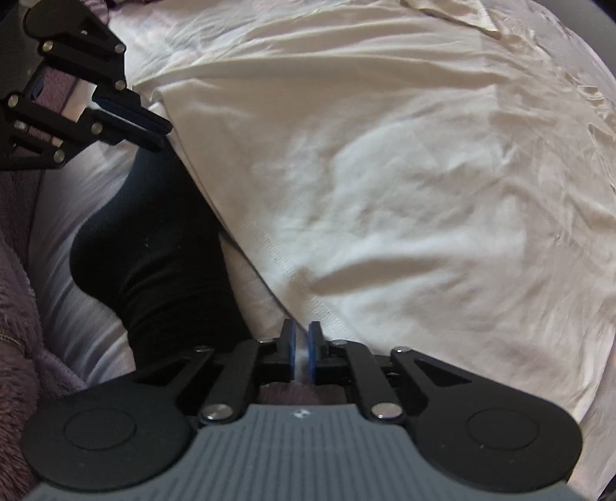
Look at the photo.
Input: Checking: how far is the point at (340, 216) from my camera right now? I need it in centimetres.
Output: about 18.8 centimetres
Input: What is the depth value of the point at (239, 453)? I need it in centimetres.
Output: about 4.4 centimetres
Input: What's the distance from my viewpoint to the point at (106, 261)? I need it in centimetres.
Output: about 15.0 centimetres
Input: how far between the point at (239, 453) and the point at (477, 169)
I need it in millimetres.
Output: about 240 millimetres
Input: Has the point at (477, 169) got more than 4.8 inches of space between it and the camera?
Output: yes
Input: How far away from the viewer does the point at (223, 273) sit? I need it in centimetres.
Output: about 17.3 centimetres
